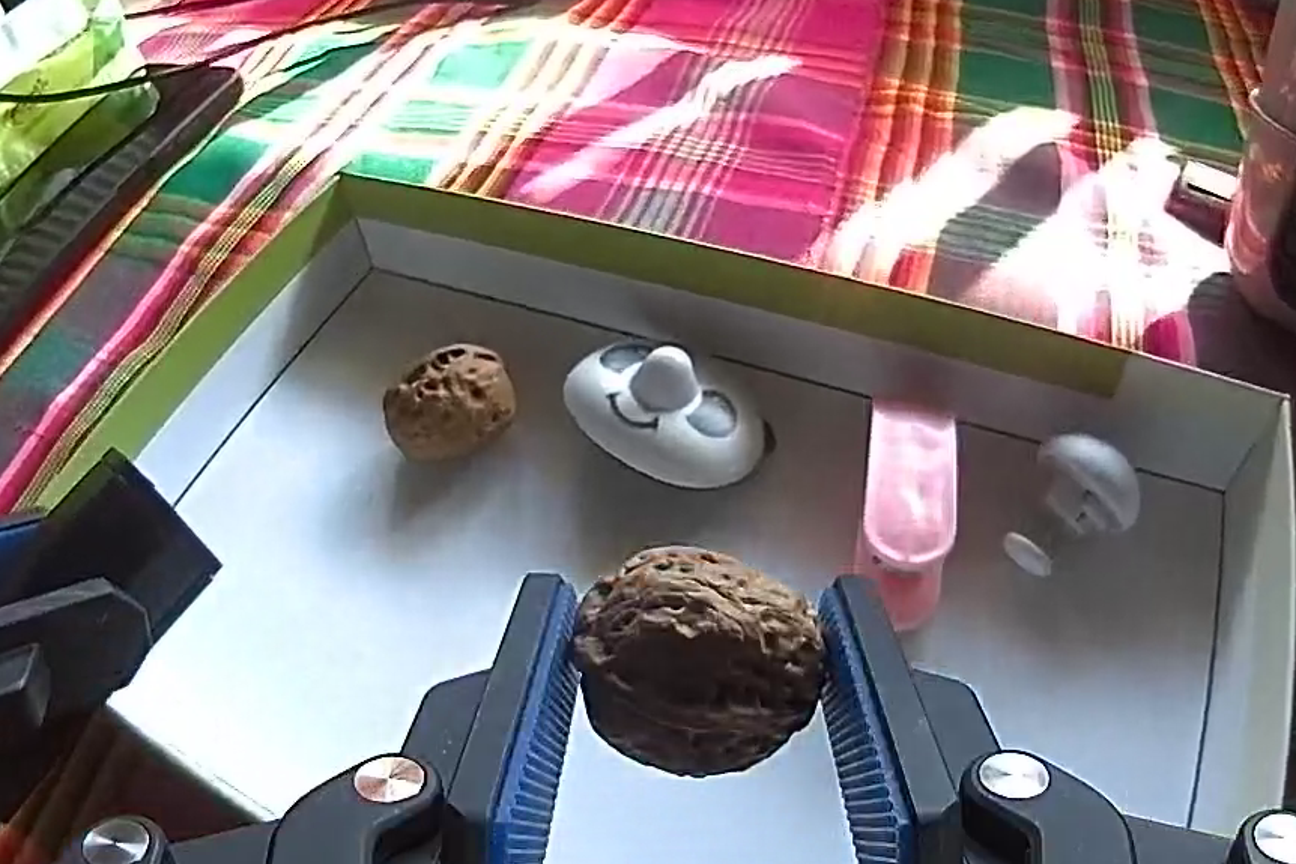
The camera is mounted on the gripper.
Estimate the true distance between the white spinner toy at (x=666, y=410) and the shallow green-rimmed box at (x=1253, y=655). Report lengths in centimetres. 12.8
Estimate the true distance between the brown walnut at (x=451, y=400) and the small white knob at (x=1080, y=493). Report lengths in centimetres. 13.2
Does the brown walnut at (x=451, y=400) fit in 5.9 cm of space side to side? yes
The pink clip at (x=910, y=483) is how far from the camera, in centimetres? 17.2
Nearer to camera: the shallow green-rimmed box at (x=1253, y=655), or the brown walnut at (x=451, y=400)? shallow green-rimmed box
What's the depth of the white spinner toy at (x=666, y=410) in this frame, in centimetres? 19.0
